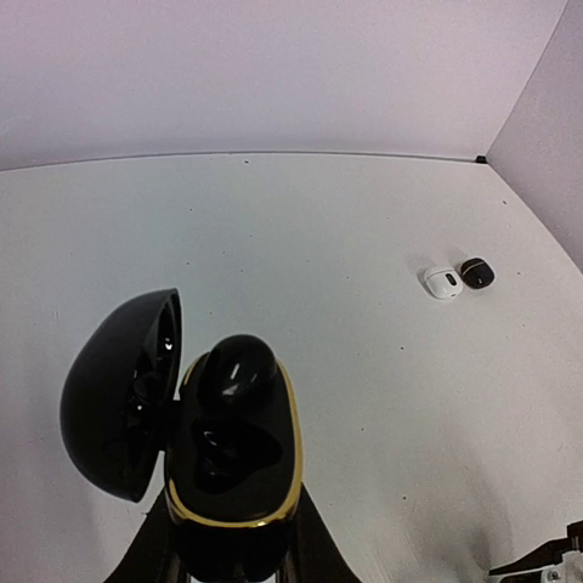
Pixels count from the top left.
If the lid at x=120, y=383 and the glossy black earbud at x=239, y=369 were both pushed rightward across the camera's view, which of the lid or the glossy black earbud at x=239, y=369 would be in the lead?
The glossy black earbud.
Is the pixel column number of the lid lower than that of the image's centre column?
Yes.
